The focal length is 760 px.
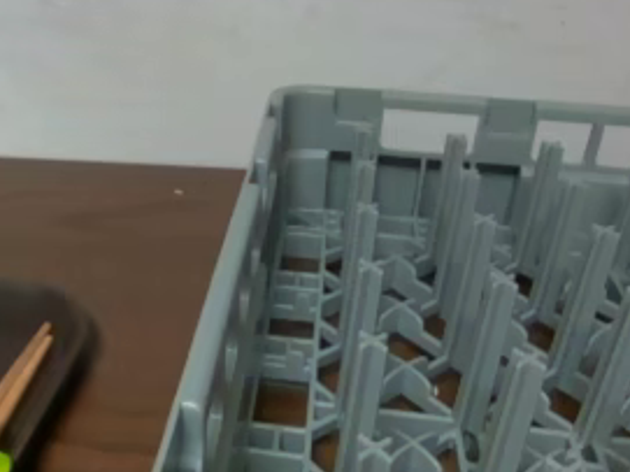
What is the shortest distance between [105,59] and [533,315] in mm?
354

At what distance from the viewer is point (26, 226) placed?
0.499m

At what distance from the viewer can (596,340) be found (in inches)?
16.16

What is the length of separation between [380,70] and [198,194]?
0.163m

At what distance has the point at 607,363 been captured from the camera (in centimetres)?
34.6

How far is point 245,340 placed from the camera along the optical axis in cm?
31.2

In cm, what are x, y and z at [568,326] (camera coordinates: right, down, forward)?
(12.5, 4.6, 39.8)

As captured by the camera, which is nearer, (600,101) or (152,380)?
(152,380)

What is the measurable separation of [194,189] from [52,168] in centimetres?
12.0

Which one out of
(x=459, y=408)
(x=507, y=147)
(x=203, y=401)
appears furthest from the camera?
(x=507, y=147)

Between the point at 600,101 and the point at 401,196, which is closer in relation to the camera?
the point at 401,196

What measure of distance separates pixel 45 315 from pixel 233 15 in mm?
272

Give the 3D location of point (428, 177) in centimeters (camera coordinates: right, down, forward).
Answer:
(7.1, -3.7, 50.5)

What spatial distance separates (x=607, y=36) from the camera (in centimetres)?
57.8

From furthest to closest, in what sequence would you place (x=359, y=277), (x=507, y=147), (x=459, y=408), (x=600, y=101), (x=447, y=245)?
(x=600, y=101) → (x=507, y=147) → (x=447, y=245) → (x=459, y=408) → (x=359, y=277)

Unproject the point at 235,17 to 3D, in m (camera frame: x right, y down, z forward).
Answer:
(-0.060, -0.160, 0.557)

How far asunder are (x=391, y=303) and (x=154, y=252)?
158 millimetres

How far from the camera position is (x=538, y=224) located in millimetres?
482

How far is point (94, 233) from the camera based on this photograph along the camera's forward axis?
0.501 m

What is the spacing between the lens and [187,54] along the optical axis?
567 mm

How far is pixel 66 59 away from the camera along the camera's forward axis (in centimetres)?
56.4

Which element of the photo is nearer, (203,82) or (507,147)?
(507,147)

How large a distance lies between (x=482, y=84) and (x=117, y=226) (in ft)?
0.952
